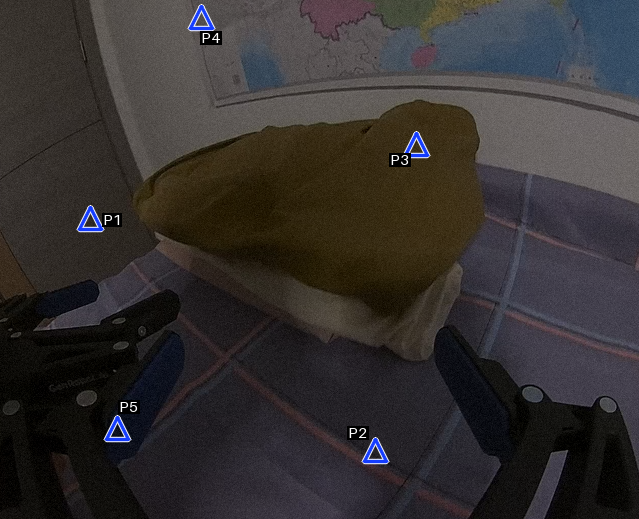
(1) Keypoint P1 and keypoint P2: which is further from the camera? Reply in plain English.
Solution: The farther one is keypoint P1.
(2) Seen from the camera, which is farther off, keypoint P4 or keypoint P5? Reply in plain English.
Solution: The farther one is keypoint P4.
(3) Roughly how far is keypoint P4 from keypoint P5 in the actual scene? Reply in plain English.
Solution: Looks like 68.2 cm.
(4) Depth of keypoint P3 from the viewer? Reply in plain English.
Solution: The camera is 24.3 cm from keypoint P3.
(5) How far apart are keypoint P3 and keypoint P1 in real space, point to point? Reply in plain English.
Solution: Somewhere around 125.5 cm.
